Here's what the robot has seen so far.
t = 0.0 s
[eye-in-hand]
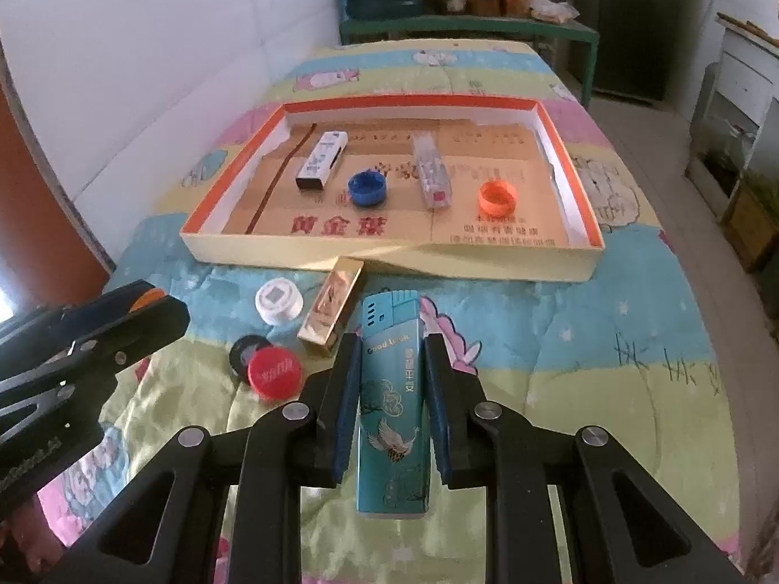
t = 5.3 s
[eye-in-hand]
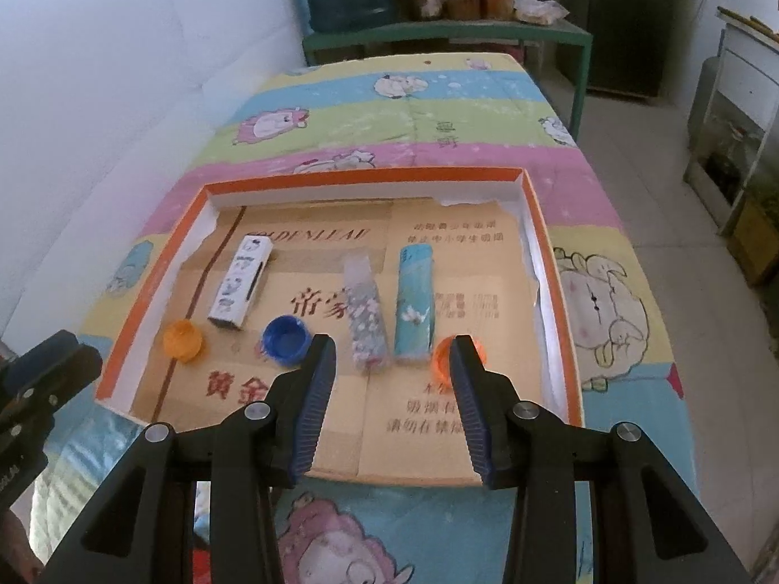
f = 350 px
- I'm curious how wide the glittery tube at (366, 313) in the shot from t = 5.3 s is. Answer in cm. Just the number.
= 2.1
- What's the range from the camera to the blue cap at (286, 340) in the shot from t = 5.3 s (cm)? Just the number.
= 21.0
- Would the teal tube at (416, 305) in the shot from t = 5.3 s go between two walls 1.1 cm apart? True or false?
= false
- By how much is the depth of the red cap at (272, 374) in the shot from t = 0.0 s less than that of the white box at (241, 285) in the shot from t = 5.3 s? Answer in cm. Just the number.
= 6.3
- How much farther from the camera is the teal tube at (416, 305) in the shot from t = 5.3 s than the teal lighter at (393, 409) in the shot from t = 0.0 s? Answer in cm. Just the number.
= 10.5
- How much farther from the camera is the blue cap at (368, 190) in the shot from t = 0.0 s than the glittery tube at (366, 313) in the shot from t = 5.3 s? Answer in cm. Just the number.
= 8.0
